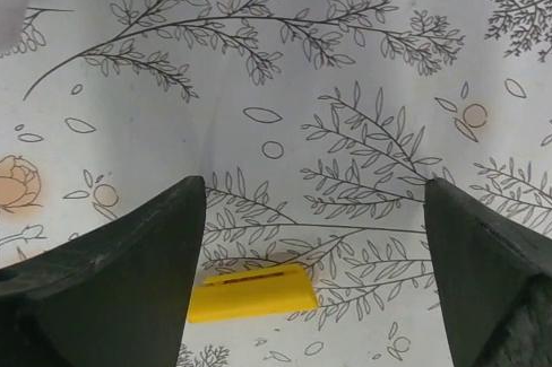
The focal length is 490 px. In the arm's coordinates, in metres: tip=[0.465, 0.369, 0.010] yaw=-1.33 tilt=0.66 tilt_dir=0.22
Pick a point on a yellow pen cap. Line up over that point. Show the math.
Yellow pen cap: at (270, 290)
Spot straight below the gripper: (313, 181)
Offset right in the image ≈ -0.013 m
Offset up in the image ≈ -0.033 m
Image right, in the arm's axes = (cos(yaw), sin(yaw)) = (cos(-1.33), sin(-1.33)) = (0.238, -0.971)
Image up, in the arm's axes = (-sin(yaw), cos(yaw)) = (0.971, 0.238)
Move = offset right × image right + offset up × image up = -0.013 × (0.238, -0.971) + (-0.033) × (0.971, 0.238) = (-0.035, 0.005) m
Target = tip + move = (0.465, 0.369) + (-0.035, 0.005) = (0.430, 0.374) m
Length of the move = √((-0.035)² + 0.005²) = 0.035 m
Lined up before the move (within 0.02 m)? 0.035 ≥ 0.02, so no
